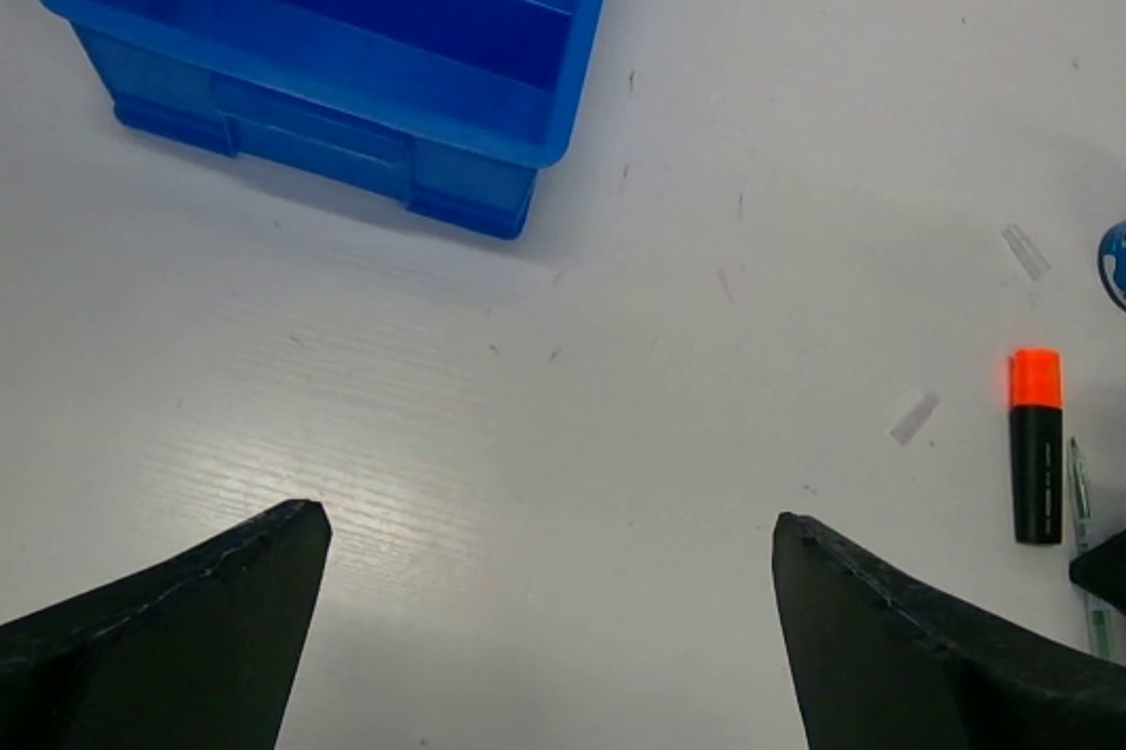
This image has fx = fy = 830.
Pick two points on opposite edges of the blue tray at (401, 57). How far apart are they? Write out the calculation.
Physical span: about 19.6 cm
Edge pixels: (102, 79), (583, 79)
Span in pixels = 583 - 102 = 481 px
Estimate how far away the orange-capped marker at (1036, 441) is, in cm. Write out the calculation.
Physical span: about 10.4 cm
Edge pixels: (1036, 350), (1036, 544)
Span in pixels = 544 - 350 = 194 px
Depth = focal length * physical span / span in pixels = 830 * 10.4 / 194 = 44.5 cm
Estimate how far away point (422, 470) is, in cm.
37.1
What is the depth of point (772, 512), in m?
0.41
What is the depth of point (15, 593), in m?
0.33
